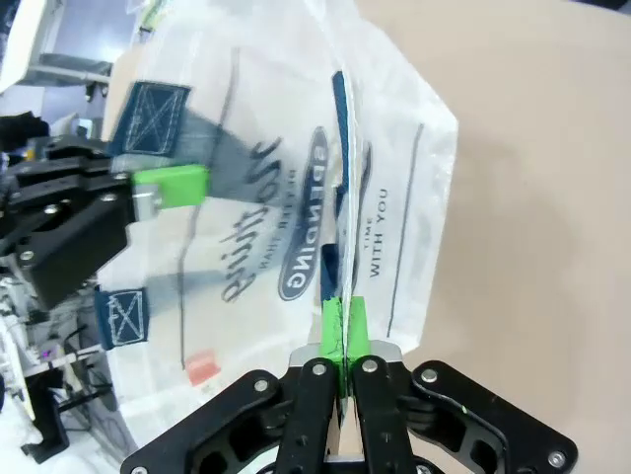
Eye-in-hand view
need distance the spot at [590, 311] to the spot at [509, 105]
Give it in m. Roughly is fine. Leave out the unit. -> 0.22
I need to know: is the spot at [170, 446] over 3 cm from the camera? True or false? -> True
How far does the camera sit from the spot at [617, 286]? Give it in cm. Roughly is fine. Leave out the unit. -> 26
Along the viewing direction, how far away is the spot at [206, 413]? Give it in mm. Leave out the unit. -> 91
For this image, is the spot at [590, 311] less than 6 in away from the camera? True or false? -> False
